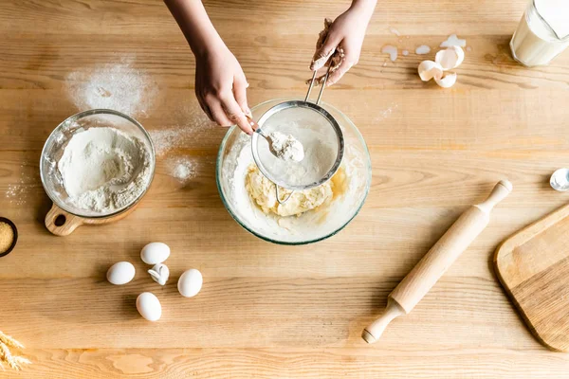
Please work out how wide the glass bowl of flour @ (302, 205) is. roughly 0.27m
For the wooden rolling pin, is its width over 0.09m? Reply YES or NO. NO
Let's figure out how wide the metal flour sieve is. roughly 0.16m
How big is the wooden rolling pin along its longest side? roughly 0.38m
